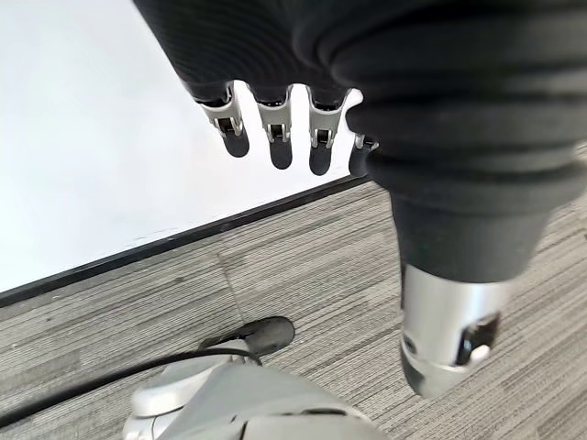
Need the farther of the spot at x=385, y=426 and the spot at x=503, y=285 from the camera. Answer: the spot at x=385, y=426
Checking: how far is the spot at x=399, y=204 from my camera right now? Answer: approx. 8.1 centimeters
How far is the spot at x=385, y=426 away from the spot at x=399, y=204? Answer: approx. 63.5 centimeters
Estimate the camera's range to the spot at x=146, y=374. Answer: approx. 51.4 centimeters
Please compare the spot at x=359, y=355 and the spot at x=252, y=406 and say which is nearer to the camera. Answer: the spot at x=252, y=406
Depth estimate for the spot at x=290, y=250, please. Answer: approx. 61.5 centimeters
How far apart, point to point, are the spot at x=290, y=250 and the spot at x=359, y=355? Answer: approx. 25.8 centimeters
